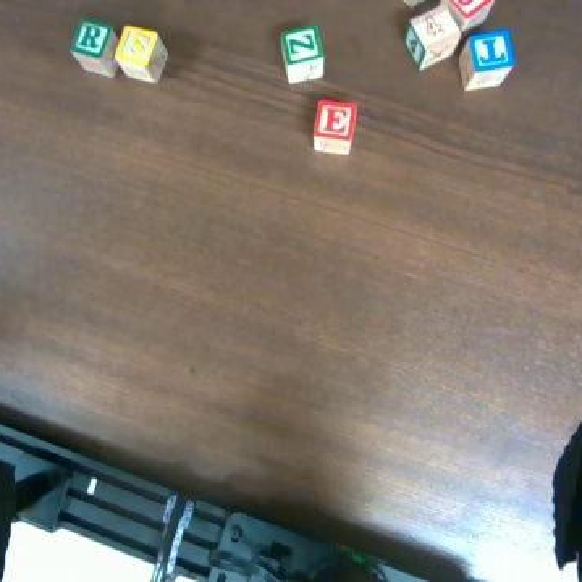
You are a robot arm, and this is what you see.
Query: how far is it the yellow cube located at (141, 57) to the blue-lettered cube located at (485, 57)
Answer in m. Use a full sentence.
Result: Going straight from the yellow cube located at (141, 57) to the blue-lettered cube located at (485, 57) covers 0.277 m.
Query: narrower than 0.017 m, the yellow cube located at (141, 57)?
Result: nope
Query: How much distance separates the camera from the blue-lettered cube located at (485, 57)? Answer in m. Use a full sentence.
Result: The camera sees the blue-lettered cube located at (485, 57) at a depth of 0.406 m.
